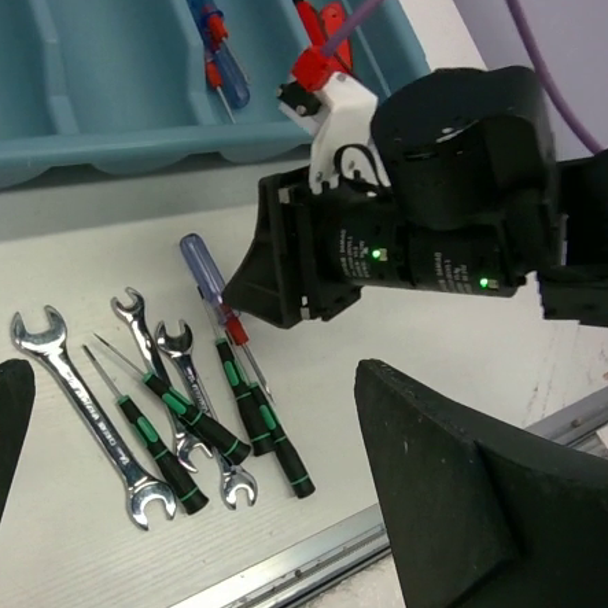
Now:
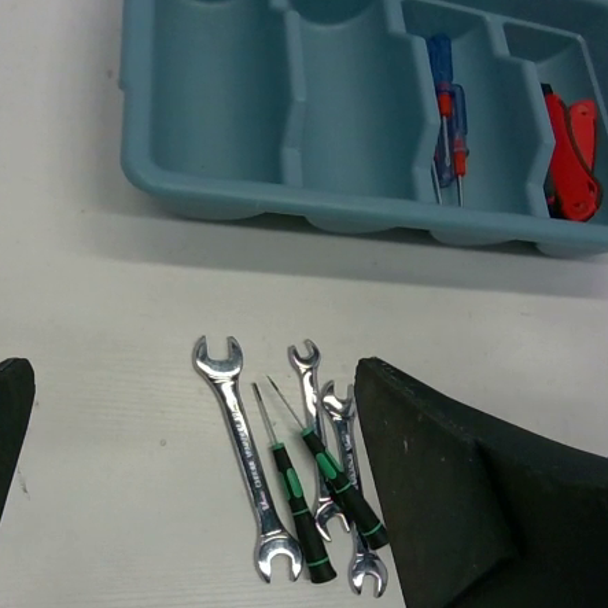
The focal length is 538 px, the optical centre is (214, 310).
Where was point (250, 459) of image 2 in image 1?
[98, 420]
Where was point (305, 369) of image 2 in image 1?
[132, 317]
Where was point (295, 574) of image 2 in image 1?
[171, 513]
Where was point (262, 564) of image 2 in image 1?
[137, 516]
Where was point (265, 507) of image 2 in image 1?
[125, 461]
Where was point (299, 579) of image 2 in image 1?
[176, 516]
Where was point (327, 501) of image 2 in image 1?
[184, 436]
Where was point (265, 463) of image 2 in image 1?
[115, 419]
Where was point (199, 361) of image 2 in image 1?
[19, 340]
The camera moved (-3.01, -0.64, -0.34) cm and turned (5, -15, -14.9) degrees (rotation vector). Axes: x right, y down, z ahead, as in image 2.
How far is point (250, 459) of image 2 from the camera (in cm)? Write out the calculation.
In image 1: (98, 420)
Lens distortion: small
Without the rotation = (98, 420) rotated by (-5, 15, 14.9) degrees = (208, 450)
Disparity in x = 208 - 250 = -42 px
Pixels from centre = 208 - 214 = -6 px
Depth = (focal length * move right - pixels from centre * move ahead) / disparity = (538 * (-3.01) - (-6) * (-0.34)) / (-42) = (-1619.38 - 2.04) / (-42) = -1621.42 / (-42) = 38.6 cm
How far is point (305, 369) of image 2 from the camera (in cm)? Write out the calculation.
In image 1: (132, 317)
Lens distortion: small
Without the rotation = (132, 317) rotated by (-5, 15, 14.9) degrees = (267, 361)
Disparity in x = 267 - 305 = -38 px
Pixels from centre = 267 - 214 = 53 px
Depth = (focal length * move right - pixels from centre * move ahead) / disparity = (538 * (-3.01) - 53 * (-0.34)) / (-38) = (-1619.38 - (-18.02)) / (-38) = -1601.36 / (-38) = 42.1 cm
